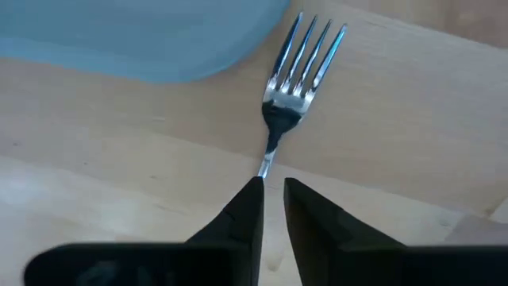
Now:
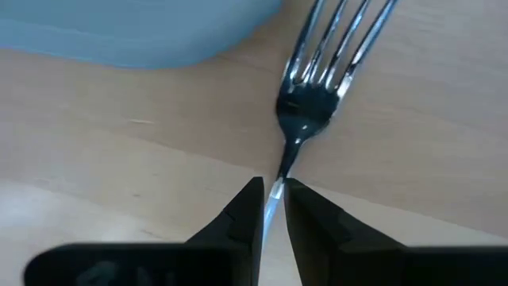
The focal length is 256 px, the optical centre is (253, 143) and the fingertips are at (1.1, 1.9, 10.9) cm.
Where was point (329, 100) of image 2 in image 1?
[300, 104]
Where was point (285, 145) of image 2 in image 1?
[269, 137]
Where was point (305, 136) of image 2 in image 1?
[283, 130]
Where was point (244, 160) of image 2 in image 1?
[236, 147]
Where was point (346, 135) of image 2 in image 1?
[315, 128]
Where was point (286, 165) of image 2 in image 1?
[269, 151]
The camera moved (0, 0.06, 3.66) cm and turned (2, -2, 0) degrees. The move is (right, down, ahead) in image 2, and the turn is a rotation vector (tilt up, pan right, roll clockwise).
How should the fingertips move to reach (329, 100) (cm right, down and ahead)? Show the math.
Match in image 1: (300, 104)
Lens distortion: small
Corrected for the turn = (300, 104) rotated by (-2, 2, 0) degrees = (309, 113)
Disparity in x = 309 − 329 = -20 px
Pixels from centre = 309 − 253 = 56 px
Depth = (focal length × move right − pixels from centre × move ahead) / disparity = (256 × 0 − 56 × 3.66) / (-20) = (0 − 204.96) / (-20) = -204.96 / (-20) = 10.2 cm
Right of the camera = (x − centre x) × depth / focal length = (329 − 253) × 10.2 / 256 = 3.0 cm
Down from the camera = (y − centre y) × depth / focal length = (100 − 143) × 10.2 / 256 = -1.7 cm
Offset = (right, down, depth) − fingertips = (3.0, -1.7, 10.2) − (1.1, 1.9, 10.9) = (1.9, -3.6, -0.7) cm
Between the fingers? no
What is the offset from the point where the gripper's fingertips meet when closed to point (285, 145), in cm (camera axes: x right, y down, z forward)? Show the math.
Match in image 1: (269, 137)
Lens distortion: small
Corrected for the turn = (269, 137) rotated by (-2, 2, 0) degrees = (278, 146)
Disparity in x = 278 − 285 = -7 px, too small to triangulate
Depth ≈ 11.0 cm
Right of the camera = (x − centre x) × depth / focal length = (285 − 253) × 11.0 / 256 = 1.4 cm
Down from the camera = (y − centre y) × depth / focal length = (145 − 143) × 11.0 / 256 = 0.1 cm
Offset = (right, down, depth) − fingertips = (1.4, 0.1, 11.0) − (1.1, 1.9, 10.9) = (0.3, -1.8, 0.1) cm
Between the fingers? maybe
